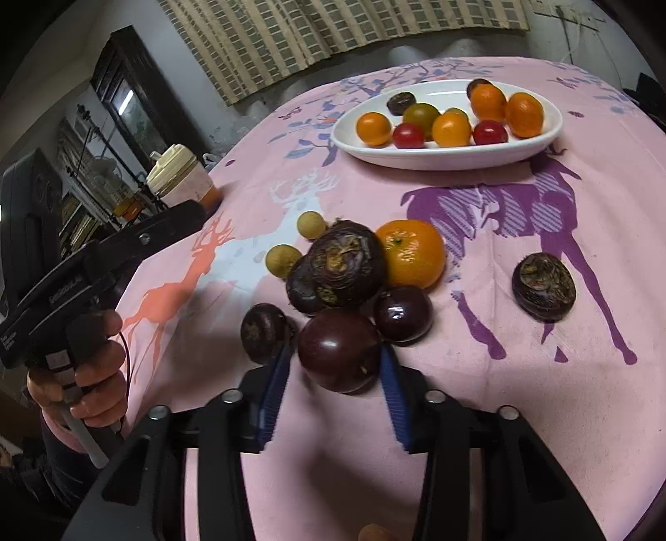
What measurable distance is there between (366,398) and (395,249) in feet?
0.243

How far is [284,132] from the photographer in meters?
0.429

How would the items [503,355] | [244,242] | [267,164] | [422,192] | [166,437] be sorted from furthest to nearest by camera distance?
[267,164] → [244,242] → [422,192] → [503,355] → [166,437]

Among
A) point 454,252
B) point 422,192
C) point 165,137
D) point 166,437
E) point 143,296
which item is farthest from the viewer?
point 165,137

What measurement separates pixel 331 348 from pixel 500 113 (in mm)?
260

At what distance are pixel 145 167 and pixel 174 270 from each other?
71.28 inches

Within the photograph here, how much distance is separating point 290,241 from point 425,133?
15.8 centimetres

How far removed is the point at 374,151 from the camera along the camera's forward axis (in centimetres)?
17.4

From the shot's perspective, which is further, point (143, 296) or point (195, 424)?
point (143, 296)

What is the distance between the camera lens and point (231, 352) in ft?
0.556

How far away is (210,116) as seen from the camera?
46.00 inches

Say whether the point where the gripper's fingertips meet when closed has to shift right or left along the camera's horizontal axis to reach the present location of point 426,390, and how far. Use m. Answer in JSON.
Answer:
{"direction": "right", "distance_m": 0.031}

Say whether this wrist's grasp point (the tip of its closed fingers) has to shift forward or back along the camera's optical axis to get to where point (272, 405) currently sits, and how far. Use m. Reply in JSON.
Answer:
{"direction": "back", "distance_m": 0.050}

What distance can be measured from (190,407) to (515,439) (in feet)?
0.647

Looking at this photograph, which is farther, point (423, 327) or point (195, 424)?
point (423, 327)

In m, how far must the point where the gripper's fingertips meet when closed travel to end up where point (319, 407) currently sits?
0.030

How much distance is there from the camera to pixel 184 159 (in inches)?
11.11

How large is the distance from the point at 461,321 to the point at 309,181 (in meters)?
0.218

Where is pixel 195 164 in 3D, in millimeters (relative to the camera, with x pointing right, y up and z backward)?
(-201, 173, -302)

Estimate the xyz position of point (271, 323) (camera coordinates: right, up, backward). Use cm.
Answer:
(-3.4, -2.2, -13.3)

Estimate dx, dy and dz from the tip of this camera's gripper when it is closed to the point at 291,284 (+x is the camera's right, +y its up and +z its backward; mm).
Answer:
(-28, 36, -28)

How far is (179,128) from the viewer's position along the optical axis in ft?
3.701

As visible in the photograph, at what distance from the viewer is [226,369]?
162mm

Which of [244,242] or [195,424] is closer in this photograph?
[195,424]

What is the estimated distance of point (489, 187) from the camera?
0.509 ft

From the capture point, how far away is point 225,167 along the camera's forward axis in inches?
17.57

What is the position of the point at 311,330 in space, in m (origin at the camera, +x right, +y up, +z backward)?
(-0.010, -0.021, -0.111)
